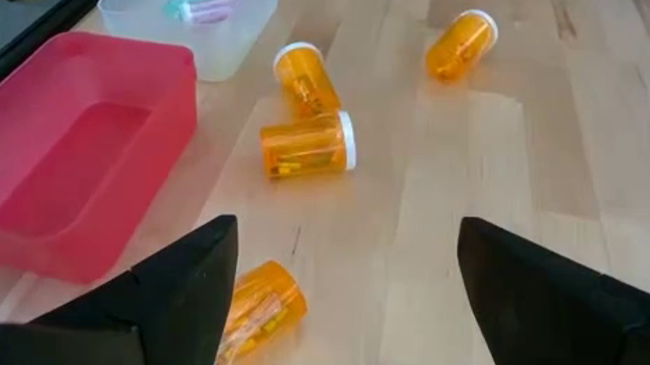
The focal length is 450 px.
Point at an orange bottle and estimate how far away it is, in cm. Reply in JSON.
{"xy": [299, 72], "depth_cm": 39.6}
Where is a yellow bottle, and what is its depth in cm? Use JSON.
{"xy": [464, 44], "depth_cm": 43.3}
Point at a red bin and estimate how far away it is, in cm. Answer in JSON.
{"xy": [32, 183], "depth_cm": 35.2}
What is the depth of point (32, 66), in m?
0.353
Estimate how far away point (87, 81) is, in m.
0.400
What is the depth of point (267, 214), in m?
0.334
